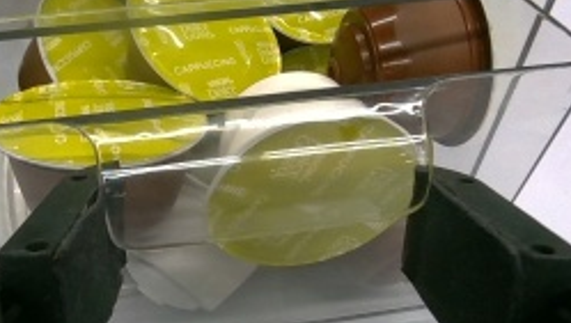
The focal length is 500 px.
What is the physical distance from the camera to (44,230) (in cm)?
7.5

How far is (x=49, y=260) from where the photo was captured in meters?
0.068

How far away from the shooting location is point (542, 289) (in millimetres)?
78

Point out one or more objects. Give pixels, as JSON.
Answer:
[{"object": "clear walls", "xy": [537, 124]}, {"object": "capsules", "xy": [200, 44]}, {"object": "brown capsule", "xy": [423, 33]}]

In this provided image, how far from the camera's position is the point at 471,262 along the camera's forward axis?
0.089 m

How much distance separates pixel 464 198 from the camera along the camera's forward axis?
95 mm
